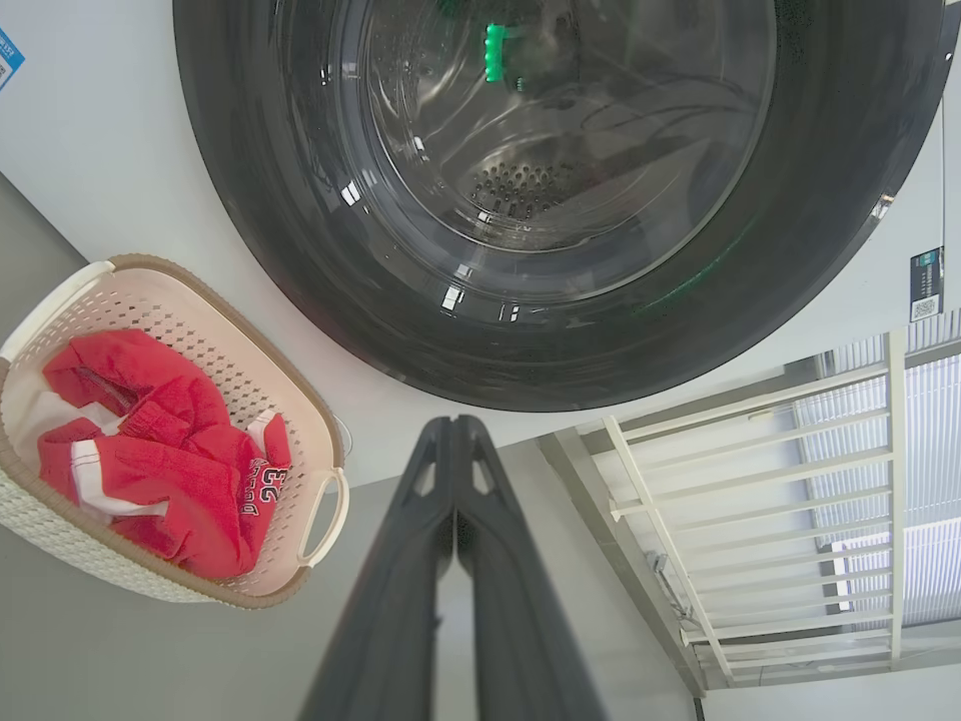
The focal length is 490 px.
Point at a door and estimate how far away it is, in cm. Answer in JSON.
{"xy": [855, 170], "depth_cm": 29.9}
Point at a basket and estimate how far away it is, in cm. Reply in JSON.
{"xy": [2, 482], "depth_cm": 28.5}
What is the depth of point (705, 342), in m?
0.372
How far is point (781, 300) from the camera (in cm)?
34.6
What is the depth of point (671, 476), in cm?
134.3
